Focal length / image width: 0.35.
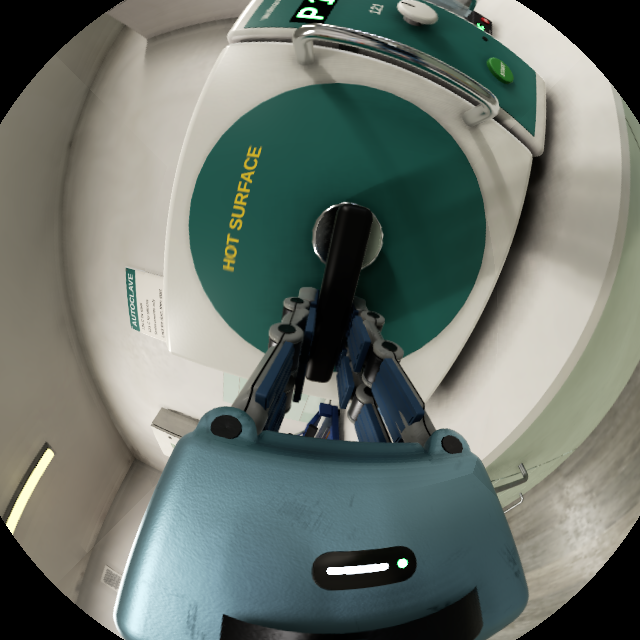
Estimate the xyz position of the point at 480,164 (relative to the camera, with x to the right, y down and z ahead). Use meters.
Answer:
(0.133, -0.129, 0.122)

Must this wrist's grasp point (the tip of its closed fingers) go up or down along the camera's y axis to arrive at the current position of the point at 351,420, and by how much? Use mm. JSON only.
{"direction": "down", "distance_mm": 45}

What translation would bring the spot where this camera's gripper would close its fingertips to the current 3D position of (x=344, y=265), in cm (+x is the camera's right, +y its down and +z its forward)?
(0.8, -3.9, -3.0)

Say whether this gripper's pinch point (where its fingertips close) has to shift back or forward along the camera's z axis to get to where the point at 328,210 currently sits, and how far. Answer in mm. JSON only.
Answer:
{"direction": "back", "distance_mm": 28}

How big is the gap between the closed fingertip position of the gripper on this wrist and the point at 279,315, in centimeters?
5.4

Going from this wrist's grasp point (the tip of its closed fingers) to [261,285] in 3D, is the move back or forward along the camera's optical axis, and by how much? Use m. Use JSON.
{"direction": "forward", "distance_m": 0.025}

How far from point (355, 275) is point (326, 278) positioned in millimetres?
16

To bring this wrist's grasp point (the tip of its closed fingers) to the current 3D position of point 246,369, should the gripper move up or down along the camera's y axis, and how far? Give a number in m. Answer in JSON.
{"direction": "down", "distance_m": 0.040}

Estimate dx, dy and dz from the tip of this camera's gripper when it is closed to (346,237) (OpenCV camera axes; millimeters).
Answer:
(9, -53, -37)

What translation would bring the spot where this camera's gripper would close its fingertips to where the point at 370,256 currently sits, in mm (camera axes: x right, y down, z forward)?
(26, -49, -16)

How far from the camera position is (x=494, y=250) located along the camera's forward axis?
15.4 centimetres

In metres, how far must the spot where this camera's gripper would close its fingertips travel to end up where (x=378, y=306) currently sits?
0.057

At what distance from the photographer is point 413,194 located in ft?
0.455

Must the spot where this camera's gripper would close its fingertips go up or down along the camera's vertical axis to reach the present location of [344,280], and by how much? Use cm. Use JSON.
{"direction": "up", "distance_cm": 3.2}

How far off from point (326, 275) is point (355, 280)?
0.016 meters

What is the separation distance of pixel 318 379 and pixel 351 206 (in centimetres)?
11.2

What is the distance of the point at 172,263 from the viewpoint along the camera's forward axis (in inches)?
6.59

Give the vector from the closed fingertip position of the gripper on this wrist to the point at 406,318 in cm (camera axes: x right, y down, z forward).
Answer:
(6.9, -1.1, 3.5)

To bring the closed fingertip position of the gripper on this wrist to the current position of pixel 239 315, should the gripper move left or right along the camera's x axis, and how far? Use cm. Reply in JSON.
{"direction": "left", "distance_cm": 7.4}

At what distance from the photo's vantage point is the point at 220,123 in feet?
0.380
